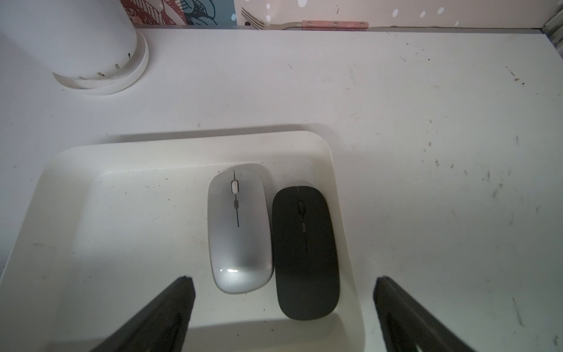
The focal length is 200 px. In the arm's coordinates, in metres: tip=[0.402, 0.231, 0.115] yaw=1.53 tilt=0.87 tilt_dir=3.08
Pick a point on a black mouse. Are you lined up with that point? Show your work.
Black mouse: pixel (304, 253)
Where the gripper would land if lowered vertically: (279, 277)
Gap right in the image ≈ 0.021 m
Gap up in the image ≈ 0.019 m
Image right, in the arm's axes = (cos(yaw), sin(yaw)) = (cos(1.53), sin(1.53)) = (0.041, 0.999)
Image up, in the arm's axes = (-sin(yaw), cos(yaw)) = (-0.999, 0.041)
Move = gap right × image right + gap up × image up = 0.021 × (0.041, 0.999) + 0.019 × (-0.999, 0.041) = (-0.018, 0.022) m
New position = tip + move = (0.402, 0.231) + (-0.018, 0.022) = (0.384, 0.253) m
Length of the move = √((-0.018)² + 0.022²) = 0.028 m
Lined up (within 0.02 m)? 0.028 ≥ 0.02, so no
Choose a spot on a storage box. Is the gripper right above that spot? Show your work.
Storage box: pixel (189, 144)
Where the gripper would land if lowered vertically: (279, 277)
Gap right in the image ≈ -0.096 m
Gap up in the image ≈ 0.114 m
Image right, in the arm's axes = (cos(yaw), sin(yaw)) = (cos(1.53), sin(1.53)) = (0.041, 0.999)
Image up, in the arm's axes = (-sin(yaw), cos(yaw)) = (-0.999, 0.041)
Move = gap right × image right + gap up × image up = -0.096 × (0.041, 0.999) + 0.114 × (-0.999, 0.041) = (-0.118, -0.091) m
New position = tip + move = (0.402, 0.231) + (-0.118, -0.091) = (0.284, 0.140) m
Length of the move = √((-0.118)² + (-0.091)²) = 0.149 m
Lined up (within 0.02 m)? 0.149 ≥ 0.02, so no
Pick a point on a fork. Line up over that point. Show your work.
Fork: pixel (304, 24)
Where the gripper would land if lowered vertically: (279, 277)
Gap right in the image ≈ 0.037 m
Gap up in the image ≈ 0.372 m
Image right, in the arm's axes = (cos(yaw), sin(yaw)) = (cos(1.53), sin(1.53)) = (0.041, 0.999)
Image up, in the arm's axes = (-sin(yaw), cos(yaw)) = (-0.999, 0.041)
Move = gap right × image right + gap up × image up = 0.037 × (0.041, 0.999) + 0.372 × (-0.999, 0.041) = (-0.370, 0.052) m
New position = tip + move = (0.402, 0.231) + (-0.370, 0.052) = (0.032, 0.283) m
Length of the move = √((-0.370)² + 0.052²) = 0.374 m
Lined up before the move (within 0.02 m)? 0.374 ≥ 0.02, so no
